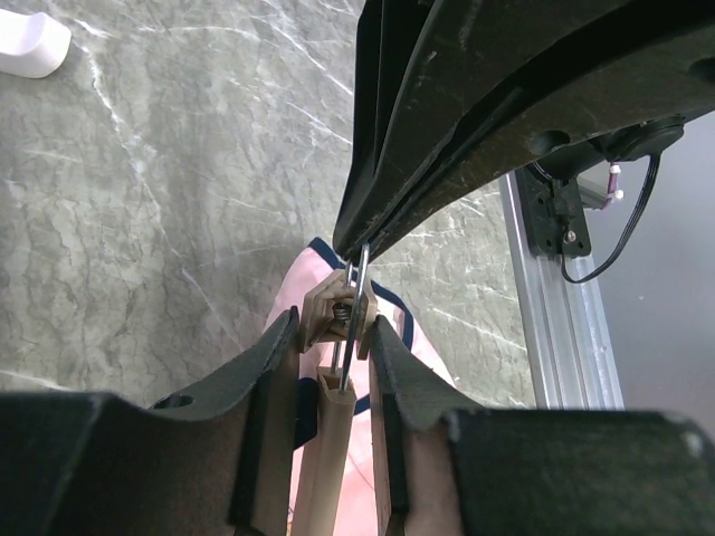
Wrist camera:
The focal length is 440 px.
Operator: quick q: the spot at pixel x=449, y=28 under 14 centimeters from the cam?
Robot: yep
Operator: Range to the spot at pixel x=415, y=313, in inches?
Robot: It's roughly 13 inches from the lens.
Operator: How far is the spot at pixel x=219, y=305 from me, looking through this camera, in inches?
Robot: Approximately 11 inches.
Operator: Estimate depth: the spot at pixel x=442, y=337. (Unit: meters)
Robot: Somewhere near 0.33 meters.
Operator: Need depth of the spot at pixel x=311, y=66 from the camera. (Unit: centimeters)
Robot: I'd estimate 35 centimeters.
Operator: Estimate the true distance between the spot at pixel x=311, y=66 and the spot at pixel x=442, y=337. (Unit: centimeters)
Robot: I get 24 centimeters.
